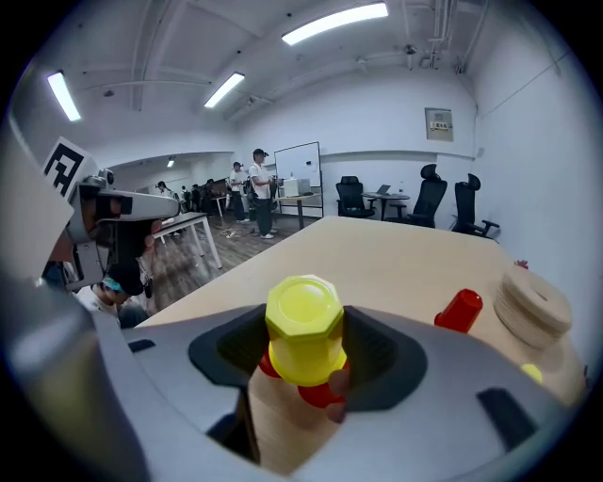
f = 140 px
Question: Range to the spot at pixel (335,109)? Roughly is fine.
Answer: About 212 centimeters from the camera.

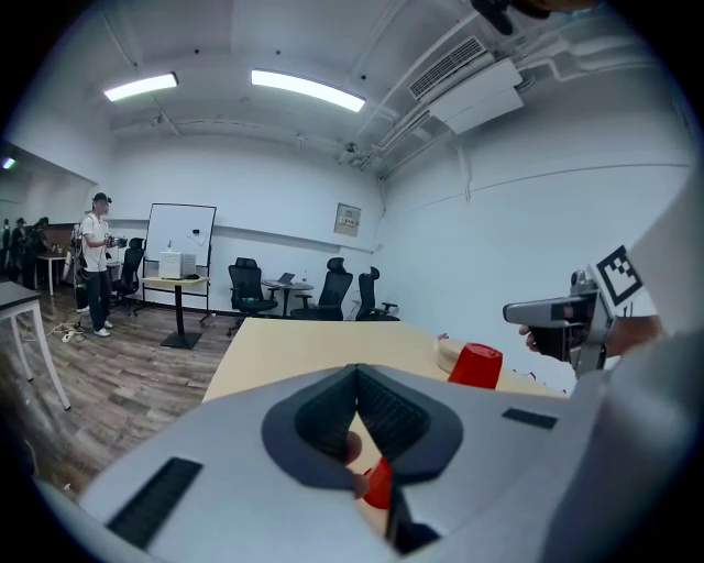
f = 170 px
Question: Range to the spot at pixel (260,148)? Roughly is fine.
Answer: About 211 centimeters from the camera.

